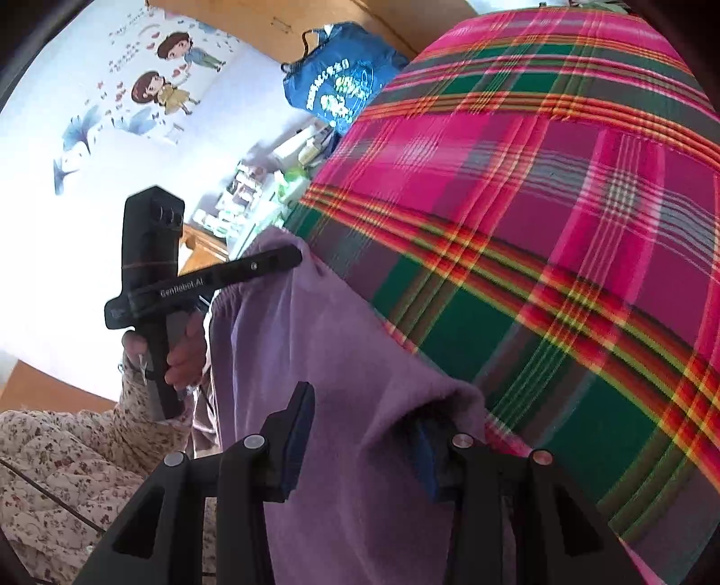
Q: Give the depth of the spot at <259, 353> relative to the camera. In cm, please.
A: The camera is 22.8 cm from the spot at <259, 353>.
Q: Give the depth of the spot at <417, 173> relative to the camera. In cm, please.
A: The camera is 17.5 cm from the spot at <417, 173>.
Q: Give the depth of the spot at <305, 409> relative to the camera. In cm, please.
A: The camera is 10.5 cm from the spot at <305, 409>.
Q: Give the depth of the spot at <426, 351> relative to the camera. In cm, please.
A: The camera is 12.9 cm from the spot at <426, 351>.
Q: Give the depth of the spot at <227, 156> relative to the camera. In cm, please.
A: The camera is 121.7 cm from the spot at <227, 156>.
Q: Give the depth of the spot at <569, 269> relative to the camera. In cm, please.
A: The camera is 8.7 cm from the spot at <569, 269>.
